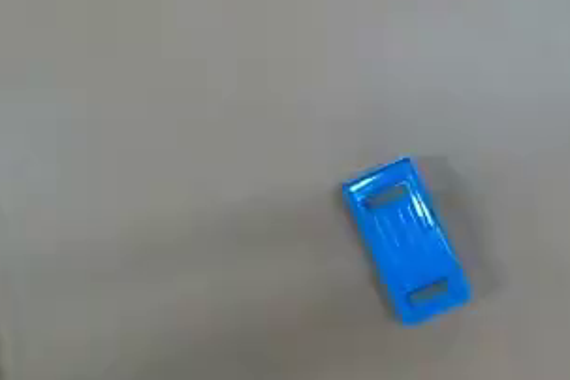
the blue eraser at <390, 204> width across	5.1 centimeters.
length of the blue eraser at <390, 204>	10.8 centimeters.
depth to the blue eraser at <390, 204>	49.9 centimeters.
